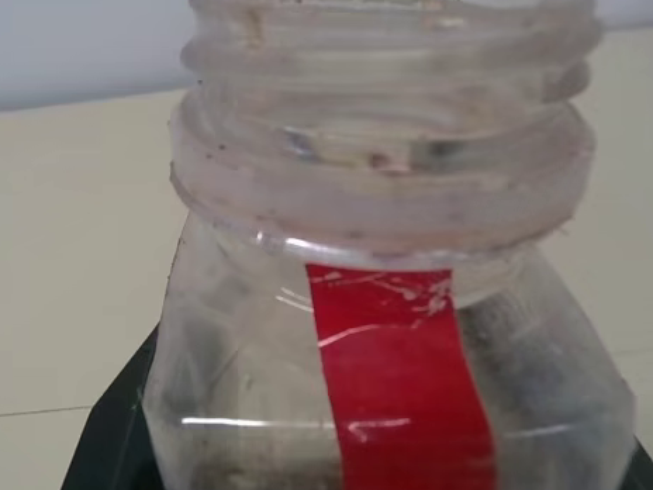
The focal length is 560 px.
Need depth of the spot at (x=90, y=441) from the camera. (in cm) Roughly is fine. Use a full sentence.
Along the camera's viewing axis, the spot at (x=90, y=441) is 6 centimeters out.
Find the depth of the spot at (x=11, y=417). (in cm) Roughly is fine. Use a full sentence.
The distance between the lens and the spot at (x=11, y=417) is 21 centimeters.
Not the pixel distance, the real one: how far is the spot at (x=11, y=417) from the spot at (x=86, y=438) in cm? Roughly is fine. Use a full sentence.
The direct distance between the spot at (x=11, y=417) and the spot at (x=86, y=438) works out to 18 centimeters.
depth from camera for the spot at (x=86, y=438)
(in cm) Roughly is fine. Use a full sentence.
In camera coordinates, the spot at (x=86, y=438) has a depth of 6 centimeters.
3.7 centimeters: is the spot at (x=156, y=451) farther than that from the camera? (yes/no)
Yes
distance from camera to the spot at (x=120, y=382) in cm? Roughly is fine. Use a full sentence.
Looking through the camera, the spot at (x=120, y=382) is about 7 centimeters away.
